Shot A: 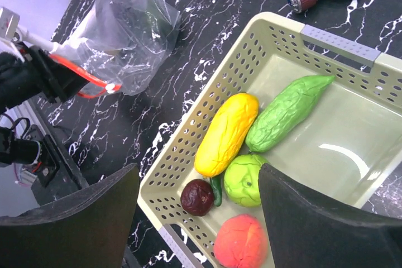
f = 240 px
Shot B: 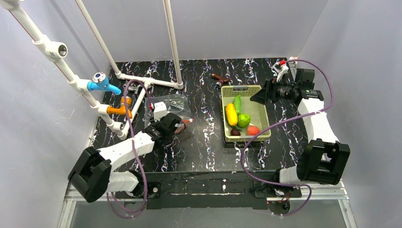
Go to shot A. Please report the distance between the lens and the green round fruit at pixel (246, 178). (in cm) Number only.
27.8

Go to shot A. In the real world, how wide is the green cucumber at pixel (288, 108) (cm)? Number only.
4.3

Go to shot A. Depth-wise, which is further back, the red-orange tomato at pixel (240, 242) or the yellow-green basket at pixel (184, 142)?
yellow-green basket

